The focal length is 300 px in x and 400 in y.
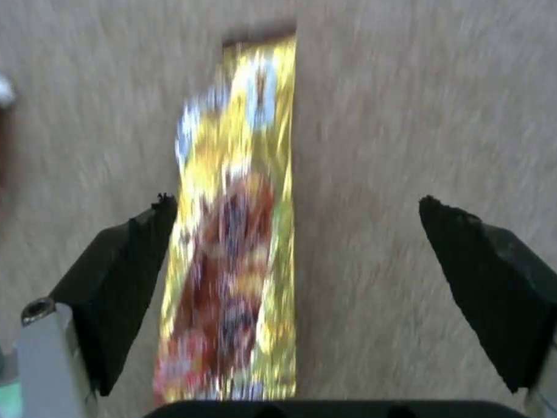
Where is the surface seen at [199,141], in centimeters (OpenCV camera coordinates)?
(-4.6, -3.0, 17.1)

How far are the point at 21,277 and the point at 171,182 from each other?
0.089 m

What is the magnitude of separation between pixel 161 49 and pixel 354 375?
0.193 metres

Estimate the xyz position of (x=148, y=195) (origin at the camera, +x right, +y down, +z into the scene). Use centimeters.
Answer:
(-7.7, -0.6, 17.5)

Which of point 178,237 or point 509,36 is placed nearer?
point 178,237

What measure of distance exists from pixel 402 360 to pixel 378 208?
0.215 ft

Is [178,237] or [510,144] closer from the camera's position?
[178,237]

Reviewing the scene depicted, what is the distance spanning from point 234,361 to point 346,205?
0.092 metres

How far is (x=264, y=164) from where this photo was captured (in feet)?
0.535

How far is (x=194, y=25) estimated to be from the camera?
0.666 ft

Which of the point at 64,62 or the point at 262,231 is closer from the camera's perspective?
the point at 262,231

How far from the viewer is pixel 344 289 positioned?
16.9 centimetres

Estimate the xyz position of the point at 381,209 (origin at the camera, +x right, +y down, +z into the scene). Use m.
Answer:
(0.063, 0.000, 0.181)

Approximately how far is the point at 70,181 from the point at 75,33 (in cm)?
8.1

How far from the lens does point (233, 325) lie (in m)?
0.149

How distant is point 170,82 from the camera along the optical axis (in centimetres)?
19.2

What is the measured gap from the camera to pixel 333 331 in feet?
0.537

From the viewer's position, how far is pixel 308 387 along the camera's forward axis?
15.7cm

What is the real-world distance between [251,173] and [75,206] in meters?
0.104

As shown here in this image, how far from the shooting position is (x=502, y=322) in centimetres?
8.2

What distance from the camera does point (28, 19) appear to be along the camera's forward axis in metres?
0.198
